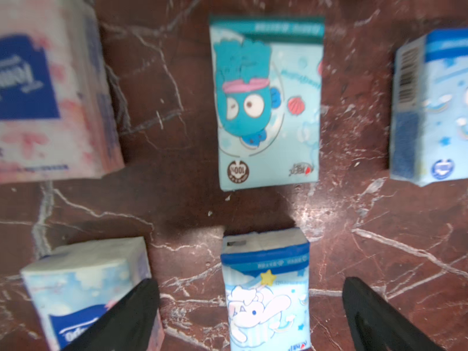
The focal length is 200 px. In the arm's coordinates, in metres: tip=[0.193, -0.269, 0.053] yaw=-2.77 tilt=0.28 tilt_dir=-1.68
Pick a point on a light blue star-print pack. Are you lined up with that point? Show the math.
Light blue star-print pack: pixel (456, 77)
Going straight down, the gripper lands at: (246, 265)
Gap right in the image: about 0.106 m
Gap up in the image: about 0.093 m
Image right, in the arm's axes = (cos(yaw), sin(yaw)) = (cos(-2.77), sin(-2.77)) = (-0.932, -0.363)
Image up, in the arm's axes = (-sin(yaw), cos(yaw)) = (0.363, -0.932)
Move = gap right * image right + gap up * image up = 0.106 * (-0.932, -0.363) + 0.093 * (0.363, -0.932) = (-0.065, -0.125) m
Target = tip + move = (0.193, -0.269) + (-0.065, -0.125) = (0.128, -0.394) m
Distance to move = sqrt((-0.065)^2 + (-0.125)^2) = 0.141 m
Lined up (within 0.02 m)? 0.141 >= 0.02, so no
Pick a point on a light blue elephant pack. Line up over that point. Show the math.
Light blue elephant pack: pixel (265, 260)
Going straight down, the gripper lands at: (246, 265)
Gap right in the image: about 0.011 m
Gap up in the image: about 0.002 m
Image right, in the arm's axes = (cos(yaw), sin(yaw)) = (cos(-2.77), sin(-2.77)) = (-0.932, -0.363)
Image up, in the arm's axes = (-sin(yaw), cos(yaw)) = (0.363, -0.932)
Move = gap right * image right + gap up * image up = 0.011 * (-0.932, -0.363) + 0.002 * (0.363, -0.932) = (-0.010, -0.006) m
Target = tip + move = (0.193, -0.269) + (-0.010, -0.006) = (0.183, -0.275) m
Distance to move = sqrt((-0.010)^2 + (-0.006)^2) = 0.012 m
Lined up to begin with (within 0.02 m)? 0.012 < 0.02, so yes
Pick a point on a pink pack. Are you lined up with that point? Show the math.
Pink pack: pixel (43, 127)
Going straight down, the gripper lands at: (246, 265)
Gap right in the image: about -0.086 m
Gap up in the image: about 0.071 m
Image right, in the arm's axes = (cos(yaw), sin(yaw)) = (cos(-2.77), sin(-2.77)) = (-0.932, -0.363)
Image up, in the arm's axes = (-sin(yaw), cos(yaw)) = (0.363, -0.932)
Move = gap right * image right + gap up * image up = -0.086 * (-0.932, -0.363) + 0.071 * (0.363, -0.932) = (0.106, -0.035) m
Target = tip + move = (0.193, -0.269) + (0.106, -0.035) = (0.299, -0.304) m
Distance to move = sqrt(0.106^2 + (-0.035)^2) = 0.112 m
Lined up (within 0.02 m)? 0.112 >= 0.02, so no
